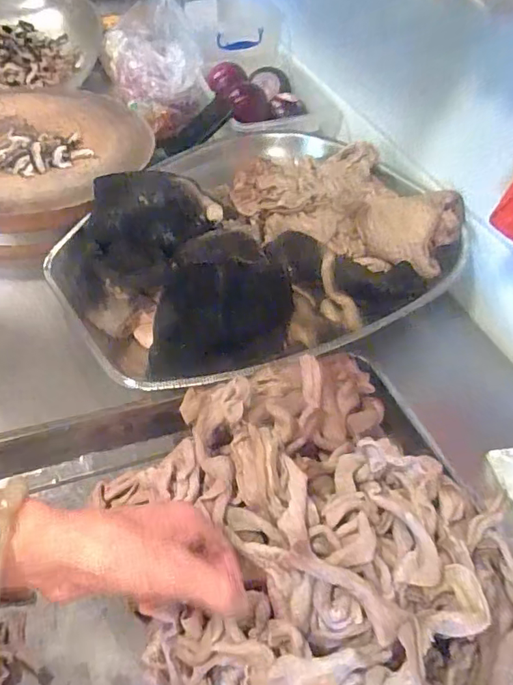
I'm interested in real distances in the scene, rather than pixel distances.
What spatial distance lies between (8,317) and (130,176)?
0.27 metres

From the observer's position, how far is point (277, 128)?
0.90 m

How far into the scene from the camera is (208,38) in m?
1.03

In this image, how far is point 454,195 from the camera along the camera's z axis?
2.278ft

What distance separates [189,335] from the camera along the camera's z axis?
60.2 cm

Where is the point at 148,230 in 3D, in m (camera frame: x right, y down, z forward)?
(-0.145, -0.150, 0.651)

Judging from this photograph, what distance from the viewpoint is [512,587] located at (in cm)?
44.6

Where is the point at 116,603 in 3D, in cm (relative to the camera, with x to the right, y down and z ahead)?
(-12.5, 22.8, 45.7)

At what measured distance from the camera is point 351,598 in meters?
0.38

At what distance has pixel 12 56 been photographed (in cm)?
110.5

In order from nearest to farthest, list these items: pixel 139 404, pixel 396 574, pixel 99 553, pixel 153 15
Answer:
1. pixel 99 553
2. pixel 396 574
3. pixel 139 404
4. pixel 153 15

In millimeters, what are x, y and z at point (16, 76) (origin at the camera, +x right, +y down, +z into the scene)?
(-562, -624, 1087)

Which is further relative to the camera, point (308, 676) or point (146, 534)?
point (308, 676)

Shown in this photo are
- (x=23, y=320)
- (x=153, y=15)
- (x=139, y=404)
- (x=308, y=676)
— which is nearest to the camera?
(x=308, y=676)

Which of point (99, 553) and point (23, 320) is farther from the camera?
point (23, 320)

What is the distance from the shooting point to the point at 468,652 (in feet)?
1.40

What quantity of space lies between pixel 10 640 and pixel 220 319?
365mm

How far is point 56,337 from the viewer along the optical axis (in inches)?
26.71

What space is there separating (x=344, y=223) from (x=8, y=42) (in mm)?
987

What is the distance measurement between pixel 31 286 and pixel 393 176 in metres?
0.57

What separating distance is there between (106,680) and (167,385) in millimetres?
257

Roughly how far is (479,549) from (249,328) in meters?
0.30

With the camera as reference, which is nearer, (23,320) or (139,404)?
(139,404)
